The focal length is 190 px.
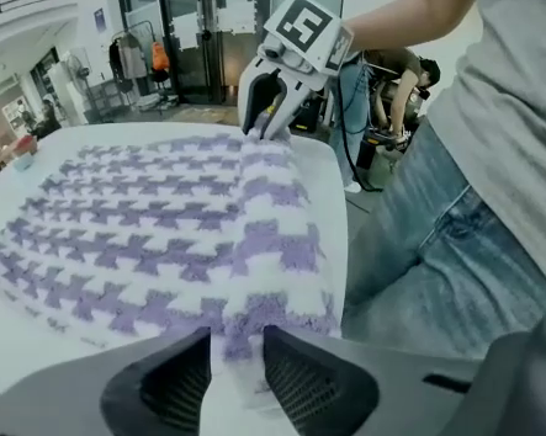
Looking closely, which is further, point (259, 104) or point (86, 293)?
point (259, 104)

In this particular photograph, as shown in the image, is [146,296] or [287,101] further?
[287,101]

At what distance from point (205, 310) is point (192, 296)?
18 mm

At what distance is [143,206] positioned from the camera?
210mm

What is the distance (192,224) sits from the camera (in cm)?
20.0

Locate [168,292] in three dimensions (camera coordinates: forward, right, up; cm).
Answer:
(14.3, -9.3, -6.7)

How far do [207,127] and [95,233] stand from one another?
310 millimetres

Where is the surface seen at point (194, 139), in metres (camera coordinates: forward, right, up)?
(0.337, -0.149, 0.157)

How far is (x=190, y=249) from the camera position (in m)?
0.177

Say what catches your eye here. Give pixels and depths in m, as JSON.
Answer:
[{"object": "towel", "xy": [152, 245], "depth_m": 0.172}]

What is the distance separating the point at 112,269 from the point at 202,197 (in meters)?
0.138

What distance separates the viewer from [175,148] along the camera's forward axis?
315 mm

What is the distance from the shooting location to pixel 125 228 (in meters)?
0.182

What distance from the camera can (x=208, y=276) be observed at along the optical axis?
161mm

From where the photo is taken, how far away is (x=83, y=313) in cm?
11.0

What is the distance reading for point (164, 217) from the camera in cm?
20.2

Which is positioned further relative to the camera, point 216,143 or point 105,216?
point 216,143
